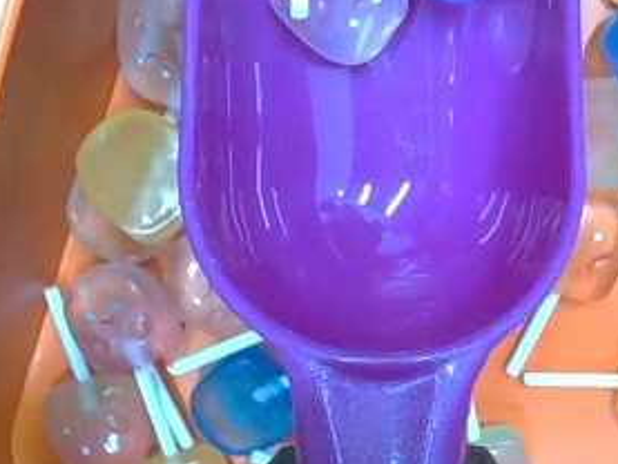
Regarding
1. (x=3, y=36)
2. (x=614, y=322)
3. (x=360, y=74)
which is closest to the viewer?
(x=3, y=36)

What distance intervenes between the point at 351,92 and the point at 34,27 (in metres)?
0.05

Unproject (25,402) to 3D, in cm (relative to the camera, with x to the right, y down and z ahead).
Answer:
(-6.0, 3.7, 19.1)

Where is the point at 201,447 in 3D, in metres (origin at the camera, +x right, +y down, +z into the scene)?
(-0.022, 0.045, 0.185)

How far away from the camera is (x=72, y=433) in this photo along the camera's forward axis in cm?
18.5

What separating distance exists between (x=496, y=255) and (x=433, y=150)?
0.083 ft

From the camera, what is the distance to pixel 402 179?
14.8 centimetres

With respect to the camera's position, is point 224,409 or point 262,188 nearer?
point 262,188

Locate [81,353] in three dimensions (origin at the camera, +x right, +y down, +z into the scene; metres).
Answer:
(-0.046, 0.025, 0.185)

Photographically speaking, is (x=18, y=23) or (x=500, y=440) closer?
(x=18, y=23)

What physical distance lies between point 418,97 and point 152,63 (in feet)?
0.16

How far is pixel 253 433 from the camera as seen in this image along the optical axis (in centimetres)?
17.8

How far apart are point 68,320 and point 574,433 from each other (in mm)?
107

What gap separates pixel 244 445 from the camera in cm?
17.9

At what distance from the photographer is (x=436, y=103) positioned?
15.0 centimetres

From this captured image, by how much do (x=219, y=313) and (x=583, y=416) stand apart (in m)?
0.08

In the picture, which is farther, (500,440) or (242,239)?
(500,440)

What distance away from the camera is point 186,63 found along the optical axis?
13.5 cm

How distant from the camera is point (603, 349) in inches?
6.84

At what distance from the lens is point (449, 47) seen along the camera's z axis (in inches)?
5.88

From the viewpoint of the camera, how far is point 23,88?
0.13 meters

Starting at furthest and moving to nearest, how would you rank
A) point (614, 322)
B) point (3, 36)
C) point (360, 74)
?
point (614, 322)
point (360, 74)
point (3, 36)
